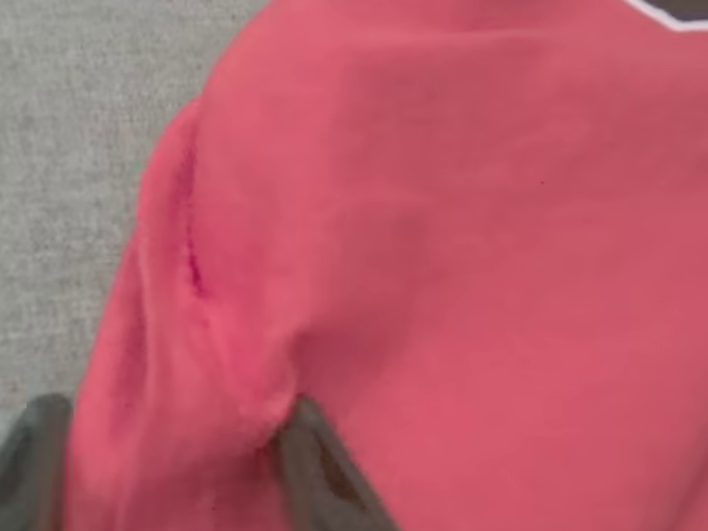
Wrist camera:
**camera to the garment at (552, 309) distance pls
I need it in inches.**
4.7 inches.

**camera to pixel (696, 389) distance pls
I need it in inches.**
4.6 inches.

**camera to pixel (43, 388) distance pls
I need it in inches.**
3.7 inches.

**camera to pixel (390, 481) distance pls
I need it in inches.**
3.9 inches.

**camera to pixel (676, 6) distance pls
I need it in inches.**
6.6 inches.

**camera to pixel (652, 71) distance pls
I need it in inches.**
5.8 inches.

